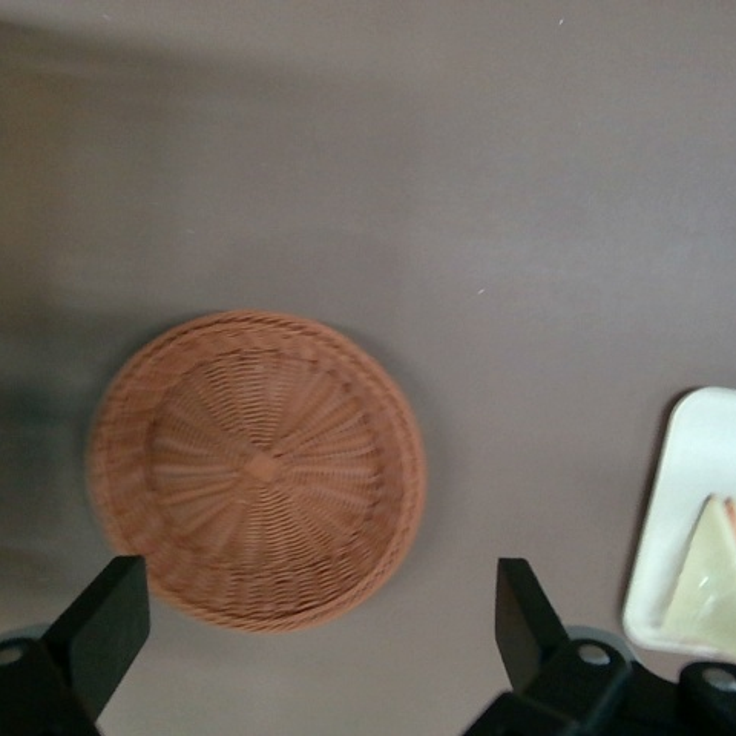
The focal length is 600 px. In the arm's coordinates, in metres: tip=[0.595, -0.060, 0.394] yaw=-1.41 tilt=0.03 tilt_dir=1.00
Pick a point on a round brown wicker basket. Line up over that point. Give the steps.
Round brown wicker basket: pixel (255, 456)
Spot straight below the gripper: (362, 378)
Offset right in the picture ≈ -0.103 m
Offset up in the picture ≈ -0.079 m
Picture right, in the arm's axes = (cos(yaw), sin(yaw)) = (cos(-1.41), sin(-1.41)) = (0.160, -0.987)
Picture up, in the arm's axes = (-sin(yaw), cos(yaw)) = (0.987, 0.160)
Move = offset right × picture right + offset up × picture up = -0.103 × (0.160, -0.987) + (-0.079) × (0.987, 0.160) = (-0.094, 0.089) m
Target = tip + move = (0.595, -0.060) + (-0.094, 0.089) = (0.501, 0.029) m
Length of the move = √((-0.094)² + 0.089²) = 0.129 m
Lined up to begin with (within 0.02 m)? 0.129 ≥ 0.02, so no
